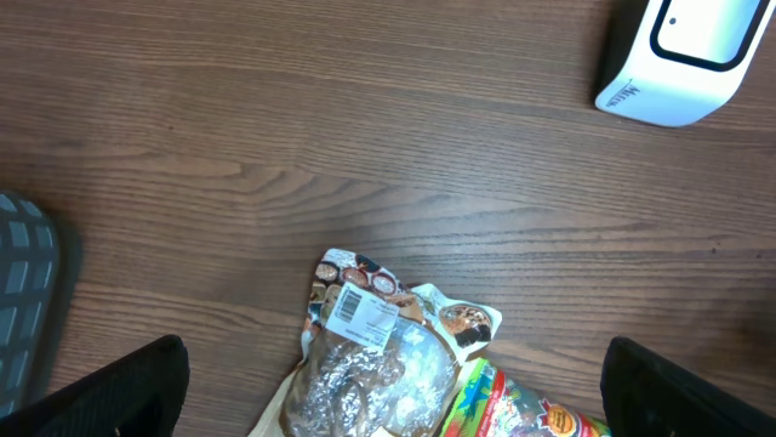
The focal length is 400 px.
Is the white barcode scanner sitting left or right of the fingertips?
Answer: right
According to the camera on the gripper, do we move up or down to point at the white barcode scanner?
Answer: up
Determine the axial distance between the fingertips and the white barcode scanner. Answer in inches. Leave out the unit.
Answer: 9.9
